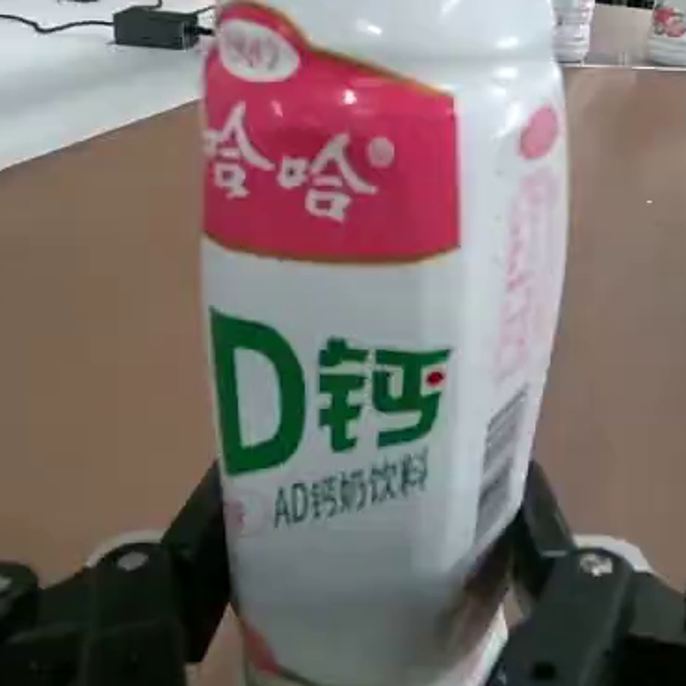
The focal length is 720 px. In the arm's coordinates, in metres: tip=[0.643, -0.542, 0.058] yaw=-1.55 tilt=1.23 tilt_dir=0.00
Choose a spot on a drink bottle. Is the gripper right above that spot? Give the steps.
Drink bottle: pixel (382, 266)
Spot straight below the gripper: (375, 657)
Error right in the image ≈ 0.001 m
Error up in the image ≈ -0.041 m (as if seen from straight overhead; perspective puts the point's pixel above the landing spot)
Image right, in the arm's axes = (cos(yaw), sin(yaw)) = (cos(-1.55), sin(-1.55)) = (0.021, -1.000)
Image up, in the arm's axes = (-sin(yaw), cos(yaw)) = (1.000, 0.021)
Move = error right × image right + error up × image up = 0.001 × (0.021, -1.000) + (-0.041) × (1.000, 0.021) = (-0.041, -0.002) m
New position = tip + move = (0.643, -0.542) + (-0.041, -0.002) = (0.602, -0.544) m
Length of the move = √((-0.041)² + (-0.002)²) = 0.041 m
Lined up (within 0.02 m)? 0.041 ≥ 0.02, so no
